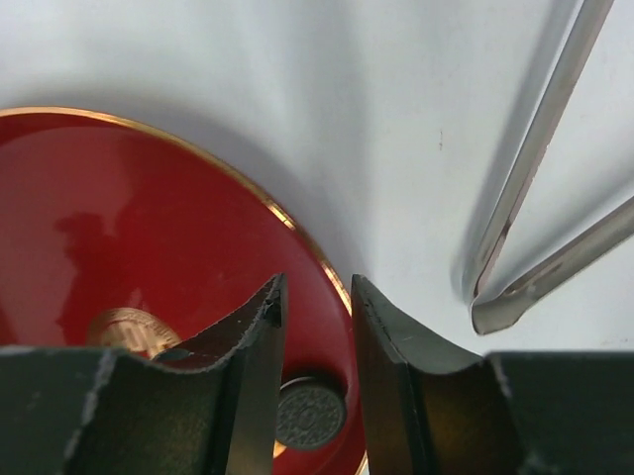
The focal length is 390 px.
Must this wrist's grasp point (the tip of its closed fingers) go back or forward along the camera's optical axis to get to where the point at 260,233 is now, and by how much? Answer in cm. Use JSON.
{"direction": "forward", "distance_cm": 4.7}

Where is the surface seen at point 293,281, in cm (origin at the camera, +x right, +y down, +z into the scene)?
(-1.5, 2.2, 20.4)

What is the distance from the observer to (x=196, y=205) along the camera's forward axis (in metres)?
0.195

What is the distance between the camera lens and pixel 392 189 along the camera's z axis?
0.181 meters

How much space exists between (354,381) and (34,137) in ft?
0.681

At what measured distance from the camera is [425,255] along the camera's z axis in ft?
0.624

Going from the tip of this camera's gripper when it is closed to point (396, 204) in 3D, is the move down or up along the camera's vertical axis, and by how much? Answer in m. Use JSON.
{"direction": "up", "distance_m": 0.034}

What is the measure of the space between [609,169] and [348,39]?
0.406 feet

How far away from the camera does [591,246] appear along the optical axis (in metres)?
0.170

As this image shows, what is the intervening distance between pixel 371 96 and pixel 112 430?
0.527 ft

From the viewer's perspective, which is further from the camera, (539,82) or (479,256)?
(479,256)

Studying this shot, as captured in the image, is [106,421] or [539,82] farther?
[539,82]

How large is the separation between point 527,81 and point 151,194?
0.179 m

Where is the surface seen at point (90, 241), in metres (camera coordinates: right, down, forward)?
(-0.128, 0.001, 0.213)

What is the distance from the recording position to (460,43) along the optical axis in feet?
0.508

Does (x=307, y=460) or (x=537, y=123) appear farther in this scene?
(x=307, y=460)

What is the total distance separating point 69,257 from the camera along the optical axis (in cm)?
21.9

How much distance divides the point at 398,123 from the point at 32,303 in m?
0.237

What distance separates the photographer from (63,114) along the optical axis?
170mm

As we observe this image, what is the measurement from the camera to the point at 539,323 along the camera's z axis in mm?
193

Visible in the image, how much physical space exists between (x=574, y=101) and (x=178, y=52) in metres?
0.171

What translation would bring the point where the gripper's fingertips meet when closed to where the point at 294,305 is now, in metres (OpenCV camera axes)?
(-0.013, 0.018, 0.060)

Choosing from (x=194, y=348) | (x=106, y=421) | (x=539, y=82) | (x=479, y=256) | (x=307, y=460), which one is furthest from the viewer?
(x=307, y=460)

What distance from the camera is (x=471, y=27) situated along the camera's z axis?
15.2 cm

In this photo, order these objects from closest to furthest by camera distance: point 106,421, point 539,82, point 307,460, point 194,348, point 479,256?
point 106,421, point 194,348, point 539,82, point 479,256, point 307,460

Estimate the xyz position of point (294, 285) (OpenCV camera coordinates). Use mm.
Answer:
(-14, 24, 205)

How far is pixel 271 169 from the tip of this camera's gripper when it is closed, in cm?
6.7
